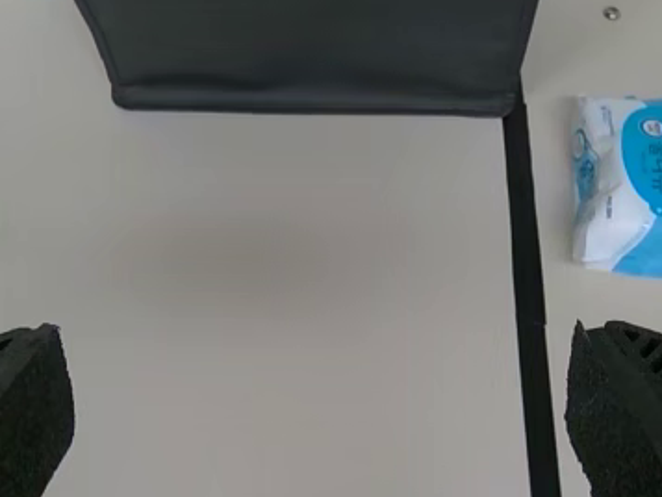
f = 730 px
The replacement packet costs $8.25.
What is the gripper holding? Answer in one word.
Nothing

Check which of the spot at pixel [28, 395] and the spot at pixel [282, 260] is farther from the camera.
the spot at pixel [282, 260]

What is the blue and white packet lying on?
A pale, flat surface

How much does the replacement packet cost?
The replacement packet costs $8.25.

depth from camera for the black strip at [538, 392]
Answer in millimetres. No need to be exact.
442 mm

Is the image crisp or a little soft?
A little soft

